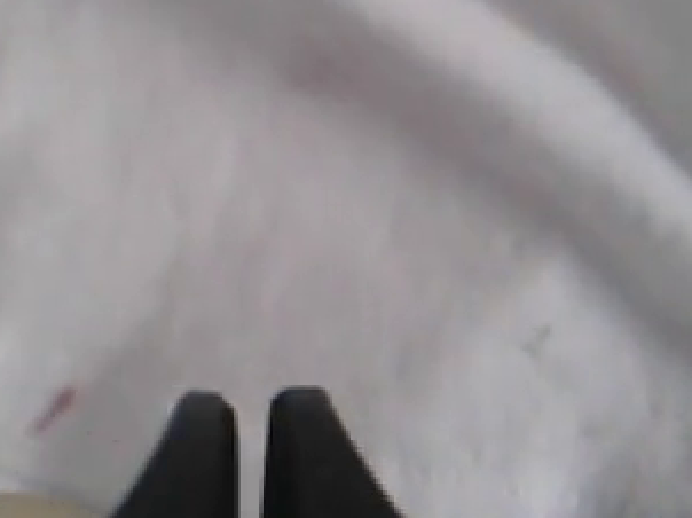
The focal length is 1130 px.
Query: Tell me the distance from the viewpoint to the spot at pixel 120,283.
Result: 17.0 centimeters
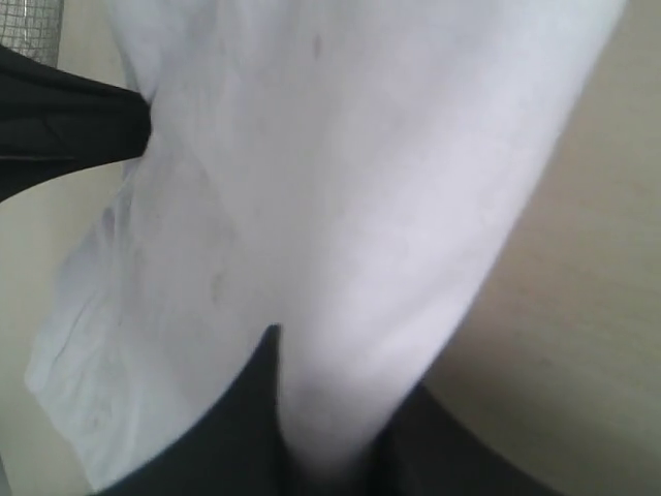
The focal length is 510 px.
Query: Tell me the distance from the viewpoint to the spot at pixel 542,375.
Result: 9.5 centimeters
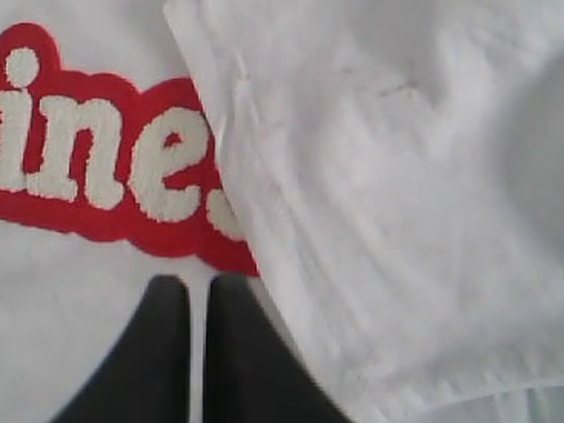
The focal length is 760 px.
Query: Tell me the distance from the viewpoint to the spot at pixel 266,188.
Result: 26.4 centimeters
